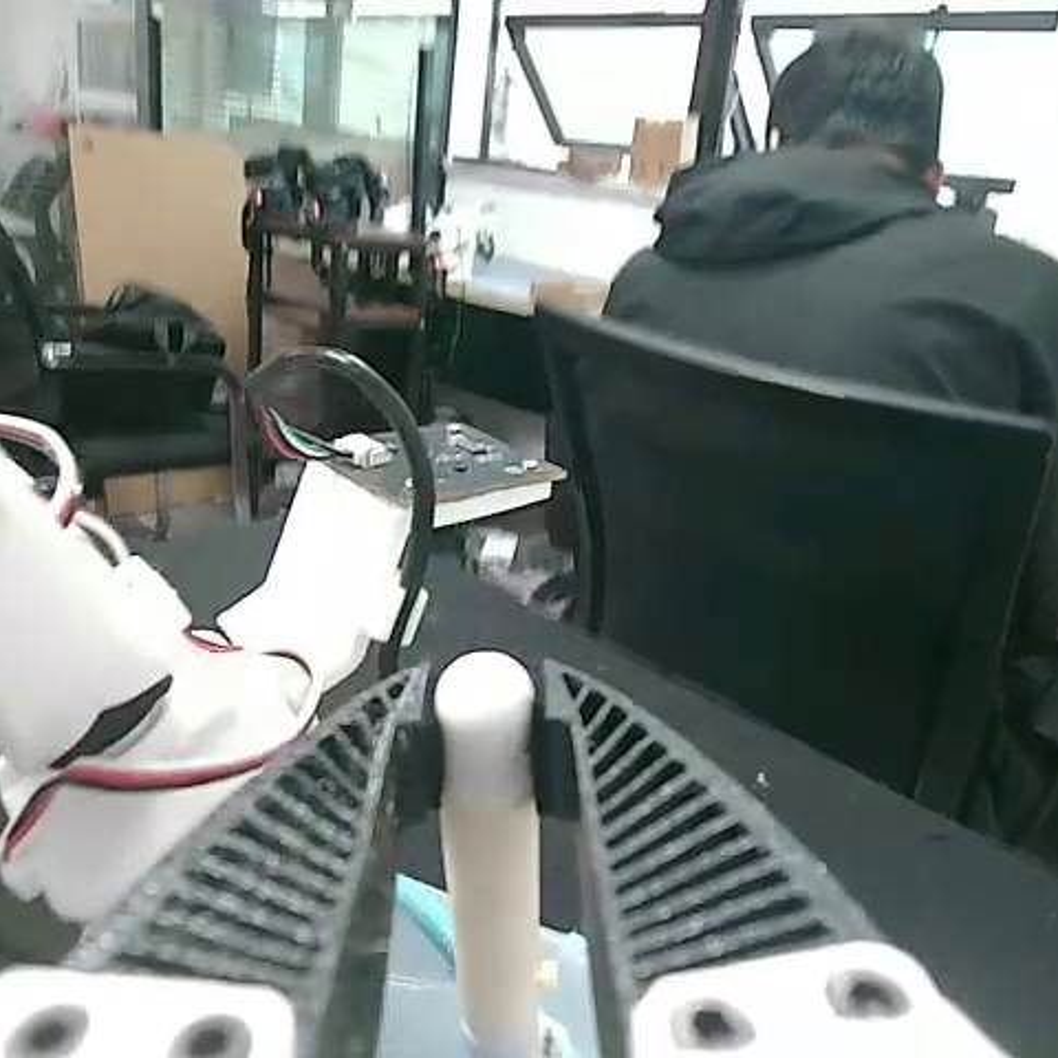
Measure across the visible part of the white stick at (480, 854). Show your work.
True size ≈ 1.2 cm
Opposite edges: (444, 856), (539, 853)
Size in pixels = √((539 − 444)² + (856 − 853)²) = 95 px
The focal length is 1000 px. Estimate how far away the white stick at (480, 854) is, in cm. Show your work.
Distance = focal length × true size / size in pixels = 1000 × 1.2 / 95 = 12.6 cm
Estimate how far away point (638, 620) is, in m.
0.815
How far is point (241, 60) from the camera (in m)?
2.808
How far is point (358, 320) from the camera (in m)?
2.165
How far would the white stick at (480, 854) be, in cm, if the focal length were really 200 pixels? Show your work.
Distance = focal length × true size / size in pixels = 200 × 1.2 / 95 = 2.5 cm
